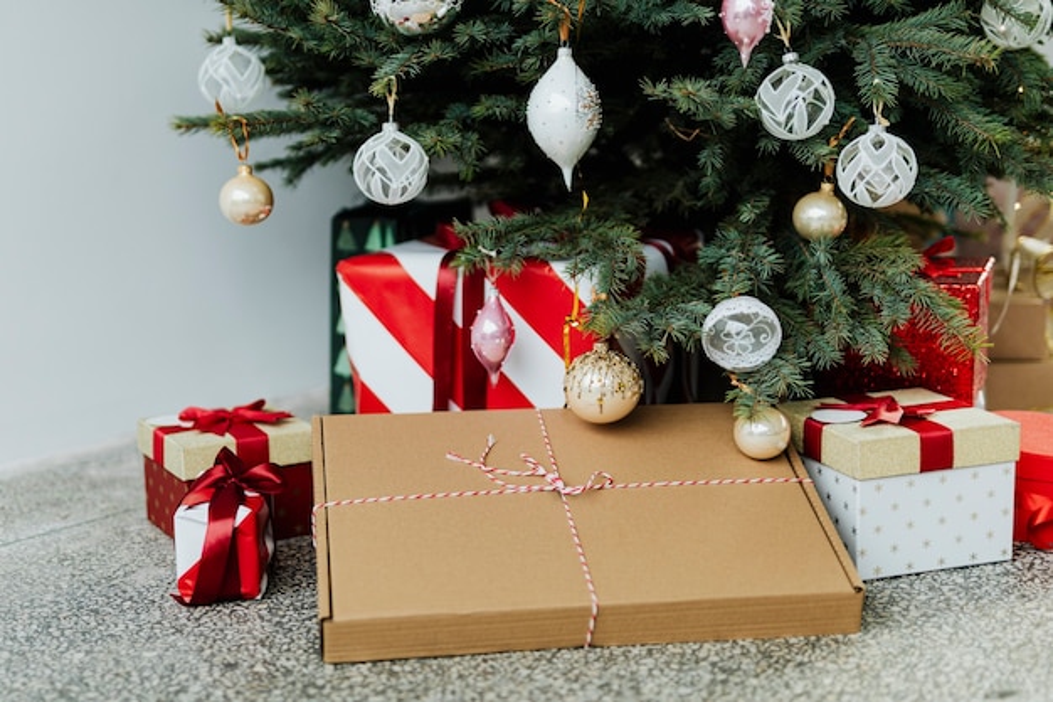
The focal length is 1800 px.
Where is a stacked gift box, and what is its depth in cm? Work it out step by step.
Location: (438, 327)
Endpoints: (347, 330), (663, 270)
Apparent span = √((663 − 347)² + (330 − 270)²) = 322 px
Physical span ≈ 28.4 cm
Distance = focal length × physical span / apparent span = 1800 × 28.4 / 322 = 158.8 cm
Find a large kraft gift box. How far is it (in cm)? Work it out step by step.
Location: (562, 536)
Endpoints: (320, 526), (840, 546)
Apparent span = √((840 − 320)² + (546 − 526)²) = 520 px
Physical span ≈ 38.7 cm
Distance = focal length × physical span / apparent span = 1800 × 38.7 / 520 = 134.0 cm
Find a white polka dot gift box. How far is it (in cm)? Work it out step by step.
Location: (910, 478)
Endpoints: (781, 408), (1011, 522)
Apparent span = √((1011 − 781)² + (522 − 408)²) = 257 px
Physical span ≈ 20.2 cm
Distance = focal length × physical span / apparent span = 1800 × 20.2 / 257 = 141.5 cm
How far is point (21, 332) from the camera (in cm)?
173.4
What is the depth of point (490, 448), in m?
1.43
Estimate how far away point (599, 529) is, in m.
1.35
